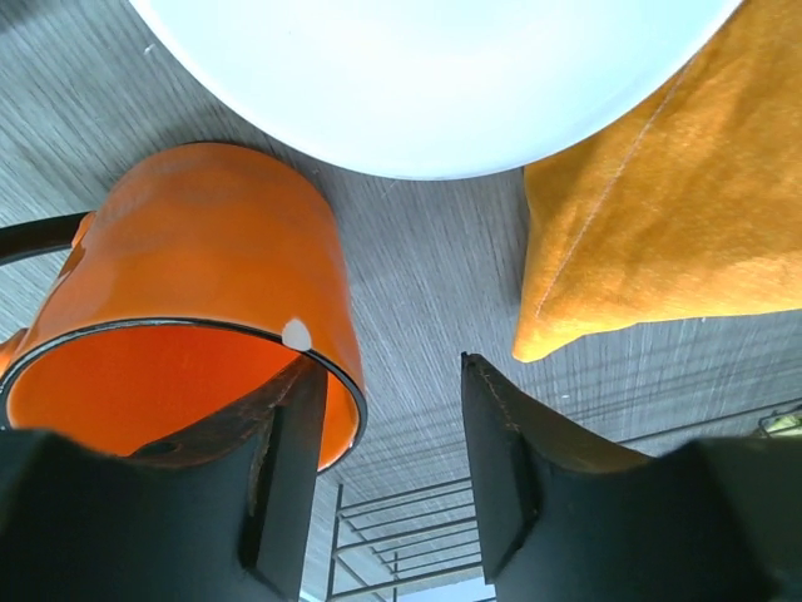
* **L/R offset from the jaws to the orange mug:** 4.2 centimeters left
* **camera-to-orange mug distance:** 11.0 centimeters
